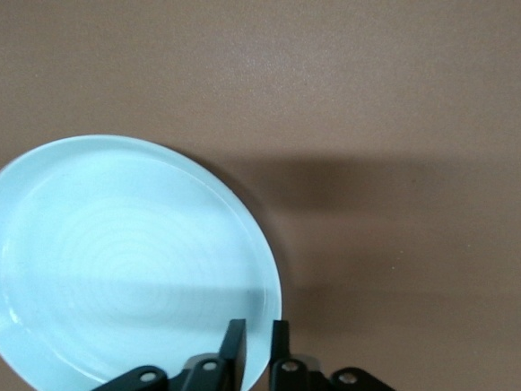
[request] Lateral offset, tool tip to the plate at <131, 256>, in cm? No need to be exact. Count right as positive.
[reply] -8
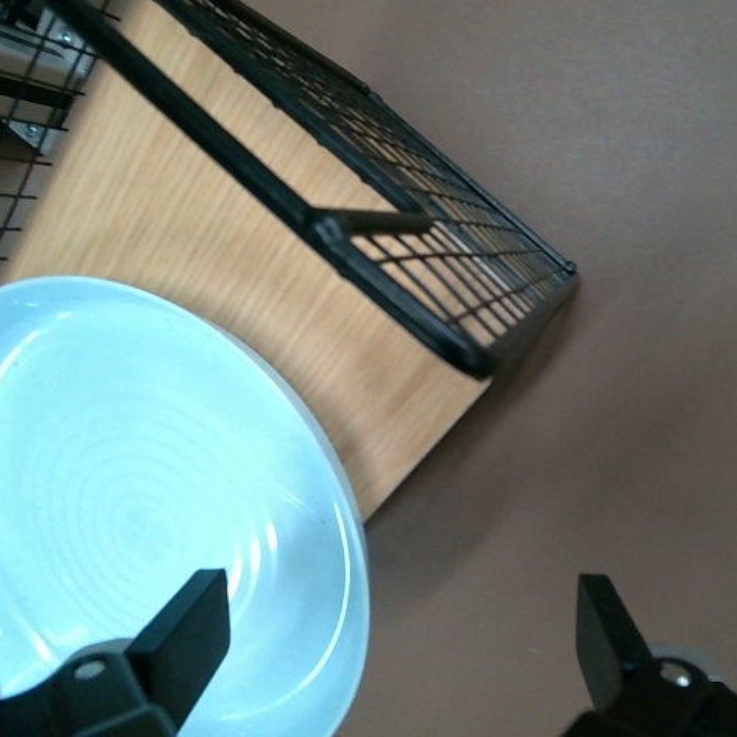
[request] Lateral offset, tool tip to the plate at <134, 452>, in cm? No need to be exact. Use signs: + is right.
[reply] -10
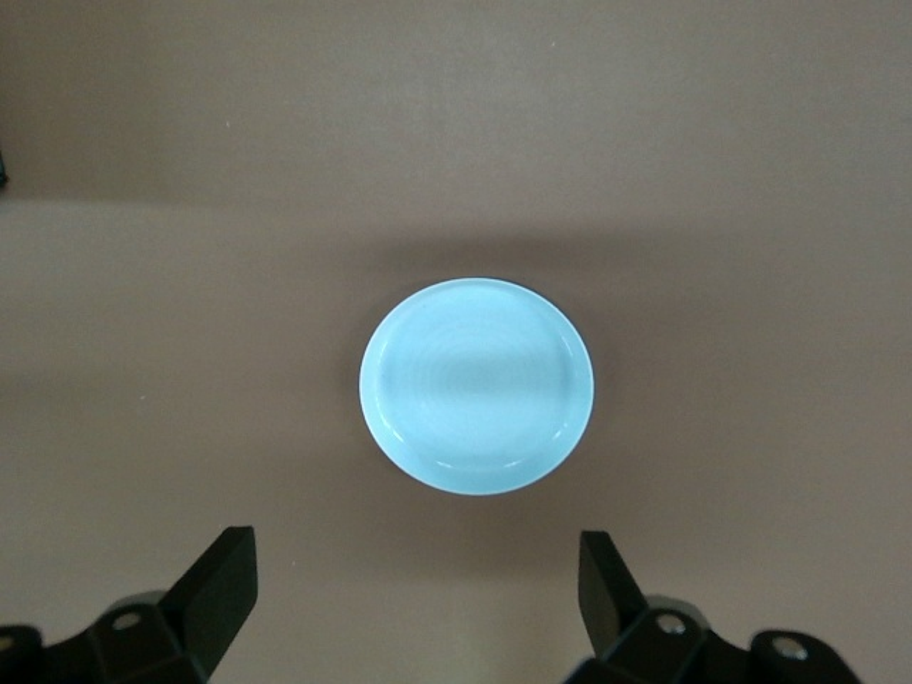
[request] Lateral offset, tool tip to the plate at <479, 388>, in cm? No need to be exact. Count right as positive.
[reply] 3
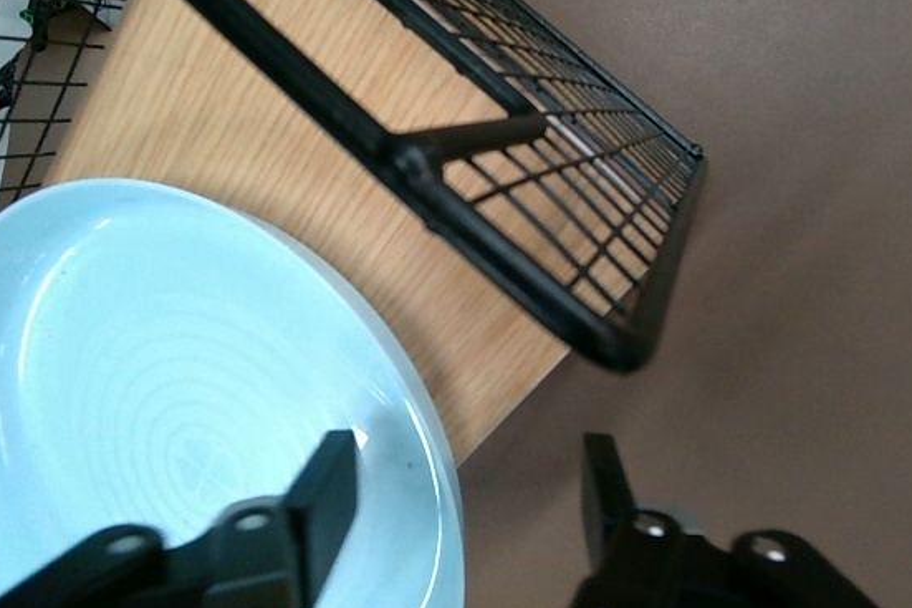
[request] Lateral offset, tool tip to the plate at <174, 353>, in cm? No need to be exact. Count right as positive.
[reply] -9
